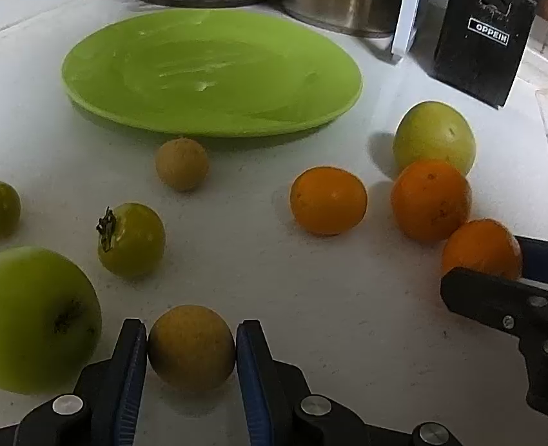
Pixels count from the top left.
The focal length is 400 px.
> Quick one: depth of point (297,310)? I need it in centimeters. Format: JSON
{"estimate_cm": 15.8}
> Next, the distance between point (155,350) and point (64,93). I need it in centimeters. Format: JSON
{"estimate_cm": 22.6}
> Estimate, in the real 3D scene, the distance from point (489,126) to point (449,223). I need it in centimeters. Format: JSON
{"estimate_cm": 19.7}
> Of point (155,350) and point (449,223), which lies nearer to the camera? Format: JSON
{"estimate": "point (155,350)"}
